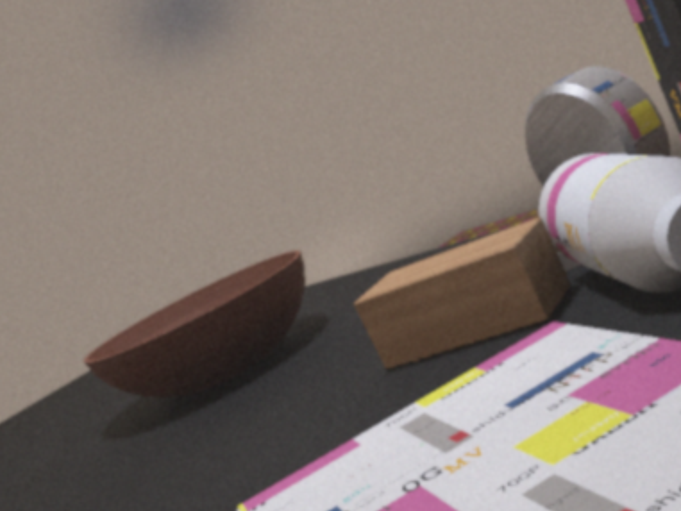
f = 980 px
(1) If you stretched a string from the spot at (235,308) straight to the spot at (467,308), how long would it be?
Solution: 194 millimeters
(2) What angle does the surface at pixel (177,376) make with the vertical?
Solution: 42 deg
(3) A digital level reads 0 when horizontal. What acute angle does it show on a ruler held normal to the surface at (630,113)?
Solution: 17 deg
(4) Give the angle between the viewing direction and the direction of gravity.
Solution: 83 deg
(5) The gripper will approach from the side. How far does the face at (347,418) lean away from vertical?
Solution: 90 deg
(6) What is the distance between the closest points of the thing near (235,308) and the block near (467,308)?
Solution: 123 millimeters
